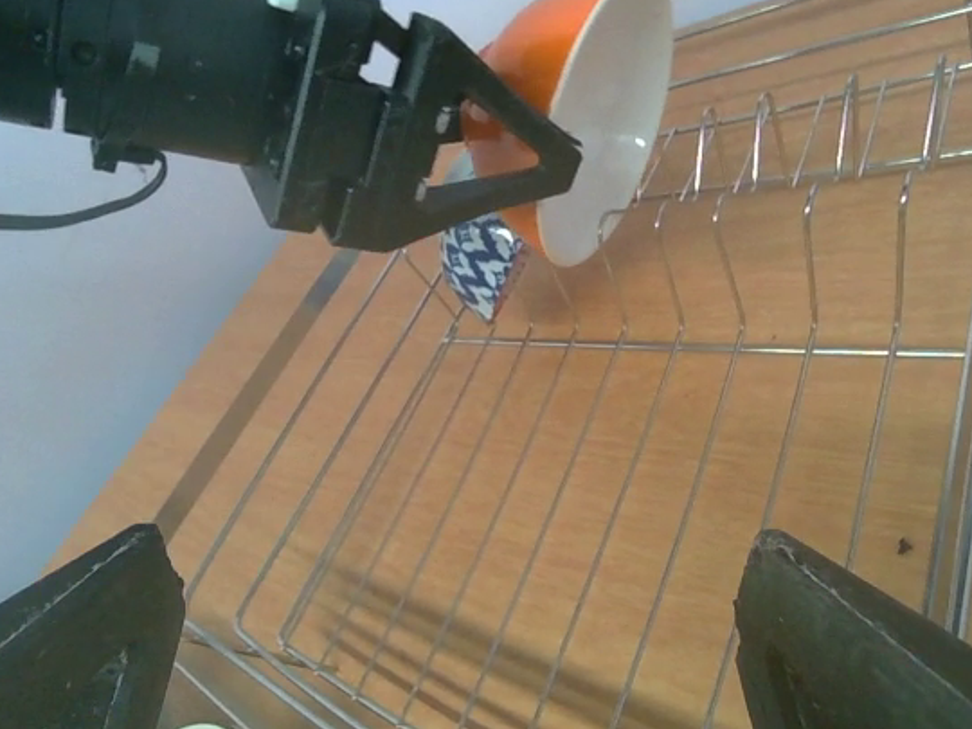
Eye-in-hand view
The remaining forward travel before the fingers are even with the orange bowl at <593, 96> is nine inches.
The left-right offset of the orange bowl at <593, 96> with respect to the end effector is two inches right.
